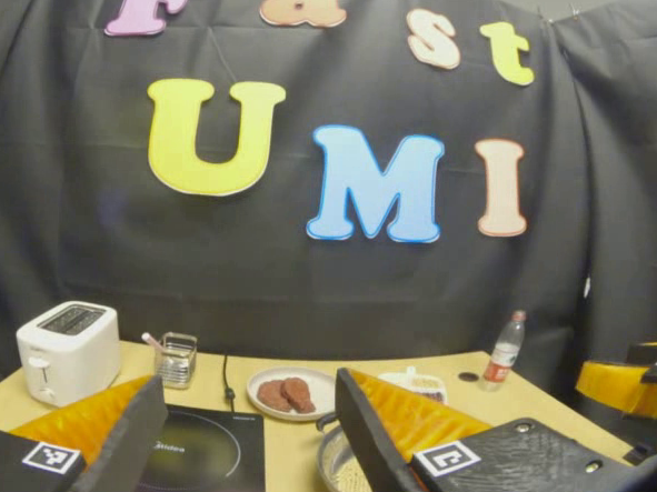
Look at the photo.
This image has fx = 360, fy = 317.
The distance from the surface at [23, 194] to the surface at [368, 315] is 42.9 in.
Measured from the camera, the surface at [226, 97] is 32.6 in away.
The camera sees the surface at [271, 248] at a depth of 36.5 in.
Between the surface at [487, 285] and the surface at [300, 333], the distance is 25.5 in.
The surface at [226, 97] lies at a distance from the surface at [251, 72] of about 4.3 in.
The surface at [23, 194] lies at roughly 28.3 in from the camera.
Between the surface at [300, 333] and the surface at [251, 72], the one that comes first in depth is the surface at [251, 72].
